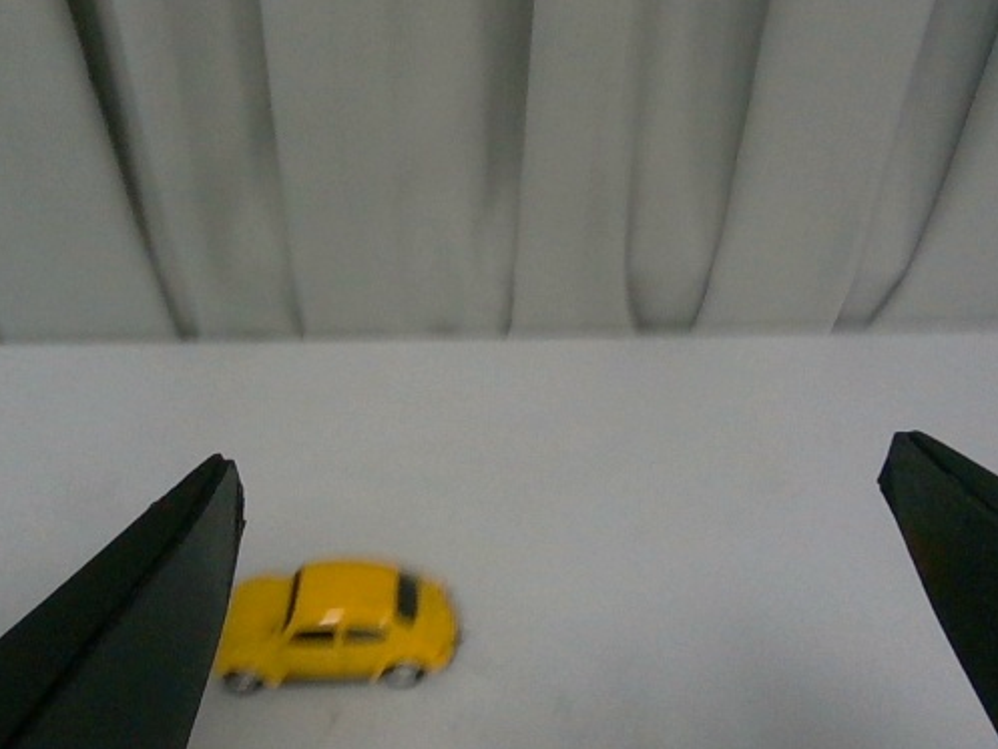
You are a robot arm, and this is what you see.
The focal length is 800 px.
I want to know the distance between the gripper fingertips and the yellow beetle toy. Give it in inches. 10.7
